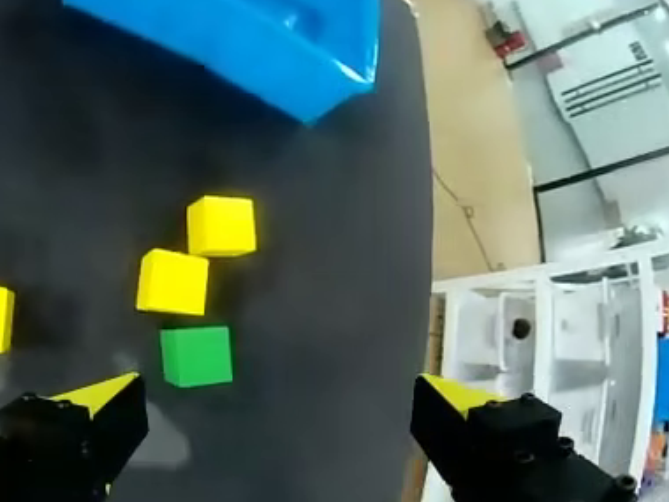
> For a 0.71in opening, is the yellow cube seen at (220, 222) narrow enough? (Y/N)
N
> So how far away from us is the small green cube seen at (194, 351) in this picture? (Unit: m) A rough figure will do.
0.18m
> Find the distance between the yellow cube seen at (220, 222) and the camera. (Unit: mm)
197mm
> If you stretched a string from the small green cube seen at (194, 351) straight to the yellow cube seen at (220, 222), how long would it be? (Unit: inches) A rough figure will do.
3in
